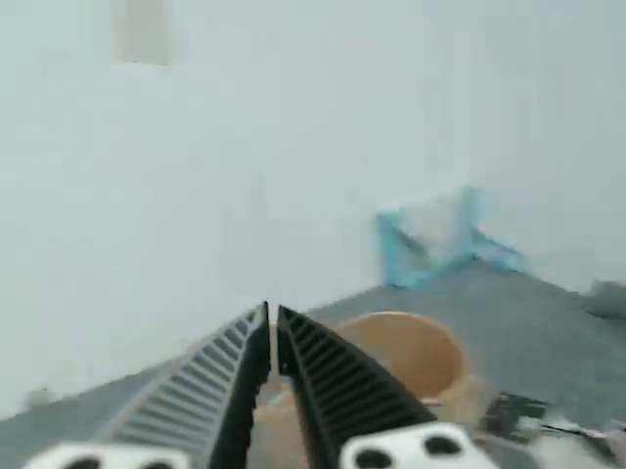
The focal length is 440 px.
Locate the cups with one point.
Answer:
(401, 353)

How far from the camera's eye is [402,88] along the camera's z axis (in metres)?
0.579

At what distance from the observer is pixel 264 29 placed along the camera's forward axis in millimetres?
460

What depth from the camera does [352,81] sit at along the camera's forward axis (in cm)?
53.7

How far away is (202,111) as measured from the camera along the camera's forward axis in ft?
1.502

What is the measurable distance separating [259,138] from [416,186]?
268mm

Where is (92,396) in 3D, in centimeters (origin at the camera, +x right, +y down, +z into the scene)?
(-20.5, 16.1, 43.4)

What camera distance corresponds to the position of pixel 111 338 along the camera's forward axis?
48.7cm

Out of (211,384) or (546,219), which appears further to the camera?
(546,219)

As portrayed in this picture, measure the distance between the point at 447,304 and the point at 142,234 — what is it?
34.2cm

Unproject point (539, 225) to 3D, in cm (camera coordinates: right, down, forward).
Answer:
(35.5, -0.8, 67.1)

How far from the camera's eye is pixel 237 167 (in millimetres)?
500

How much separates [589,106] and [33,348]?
28.03 inches

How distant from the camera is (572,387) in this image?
410 millimetres

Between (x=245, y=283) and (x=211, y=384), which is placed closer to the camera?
(x=211, y=384)

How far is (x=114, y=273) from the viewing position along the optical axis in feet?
1.534

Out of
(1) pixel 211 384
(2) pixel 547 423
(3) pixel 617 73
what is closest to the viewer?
(1) pixel 211 384

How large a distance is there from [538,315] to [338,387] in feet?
1.601
